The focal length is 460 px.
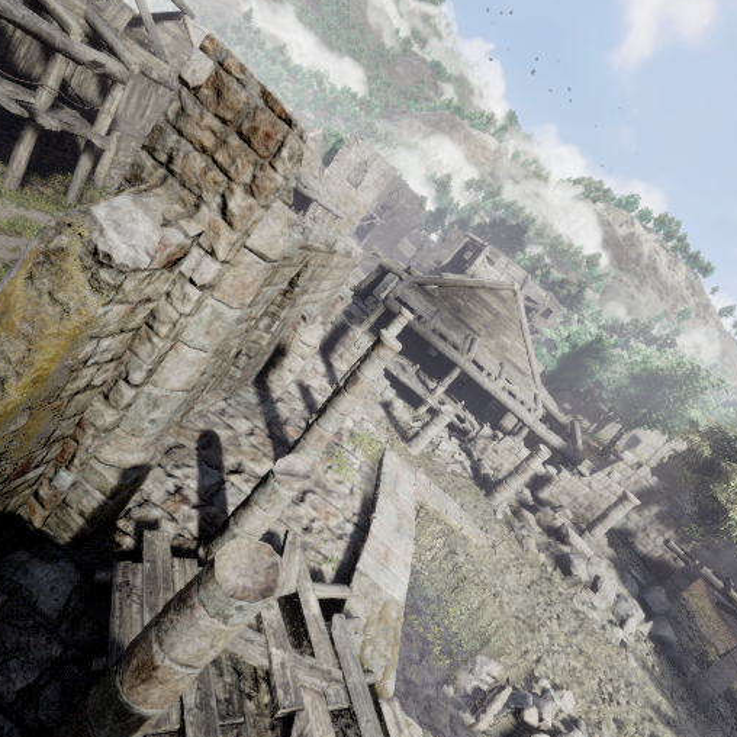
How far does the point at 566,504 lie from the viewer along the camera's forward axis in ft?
65.1

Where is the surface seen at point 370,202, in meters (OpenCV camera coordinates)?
(0.18, -18.14, 50.46)

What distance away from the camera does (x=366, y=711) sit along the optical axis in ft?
21.0

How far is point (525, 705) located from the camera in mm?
9718

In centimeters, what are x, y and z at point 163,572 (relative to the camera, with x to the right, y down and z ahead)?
(-279, 276, 623)

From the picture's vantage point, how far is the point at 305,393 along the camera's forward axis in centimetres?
1545

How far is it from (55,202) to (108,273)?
49.8 feet

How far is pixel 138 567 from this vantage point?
6.08m

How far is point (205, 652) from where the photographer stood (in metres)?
3.19

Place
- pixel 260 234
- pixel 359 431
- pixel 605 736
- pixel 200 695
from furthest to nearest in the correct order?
pixel 359 431 → pixel 605 736 → pixel 200 695 → pixel 260 234

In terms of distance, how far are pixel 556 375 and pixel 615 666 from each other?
23179 mm

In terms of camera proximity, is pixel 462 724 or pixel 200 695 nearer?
pixel 200 695

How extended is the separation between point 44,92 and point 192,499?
524 inches

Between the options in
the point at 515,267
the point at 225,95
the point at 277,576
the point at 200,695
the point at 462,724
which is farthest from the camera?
the point at 515,267

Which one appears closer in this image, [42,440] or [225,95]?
[225,95]

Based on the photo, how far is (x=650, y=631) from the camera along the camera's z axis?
15330 mm

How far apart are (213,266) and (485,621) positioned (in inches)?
439

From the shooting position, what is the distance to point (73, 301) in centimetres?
391

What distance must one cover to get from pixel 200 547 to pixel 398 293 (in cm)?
1595

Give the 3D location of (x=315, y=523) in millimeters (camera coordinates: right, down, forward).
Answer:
(-1138, 3278, 9872)

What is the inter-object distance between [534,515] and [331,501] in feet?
32.4

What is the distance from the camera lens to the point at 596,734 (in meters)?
10.8

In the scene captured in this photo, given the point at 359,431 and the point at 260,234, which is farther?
the point at 359,431
